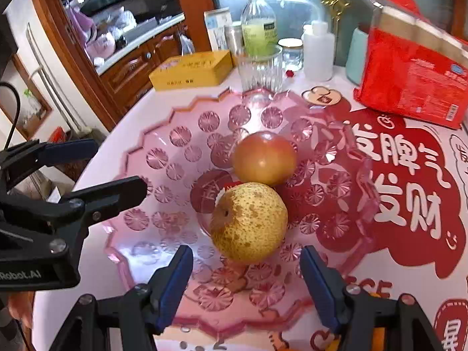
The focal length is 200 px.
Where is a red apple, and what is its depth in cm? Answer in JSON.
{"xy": [265, 157], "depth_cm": 18.7}
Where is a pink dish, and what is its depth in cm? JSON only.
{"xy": [181, 156], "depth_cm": 25.3}
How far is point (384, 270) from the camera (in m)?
0.175
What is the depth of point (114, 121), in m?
0.933
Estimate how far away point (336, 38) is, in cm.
34.4
